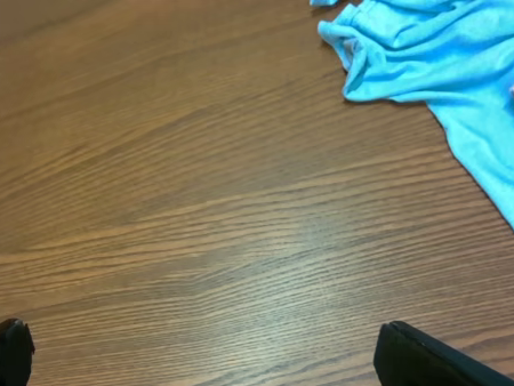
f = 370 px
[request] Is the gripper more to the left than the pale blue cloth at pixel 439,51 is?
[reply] yes
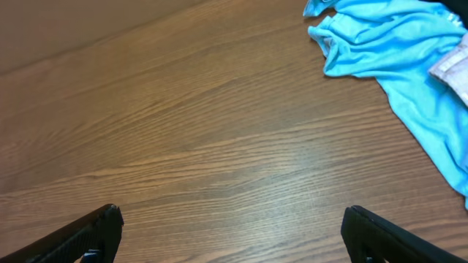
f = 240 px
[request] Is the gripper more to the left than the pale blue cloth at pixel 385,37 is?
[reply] yes
